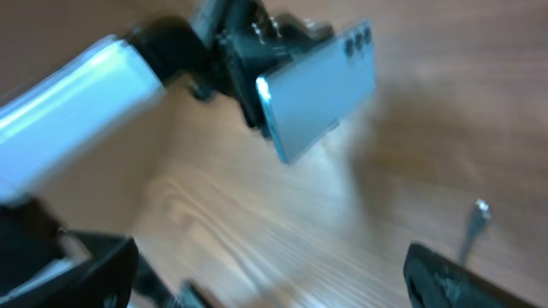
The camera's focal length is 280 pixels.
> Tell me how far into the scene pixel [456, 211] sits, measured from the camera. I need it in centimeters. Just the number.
31.5
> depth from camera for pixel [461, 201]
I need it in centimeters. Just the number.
31.5
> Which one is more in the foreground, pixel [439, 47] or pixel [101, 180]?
pixel [439, 47]
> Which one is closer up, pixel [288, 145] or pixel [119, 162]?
pixel [288, 145]
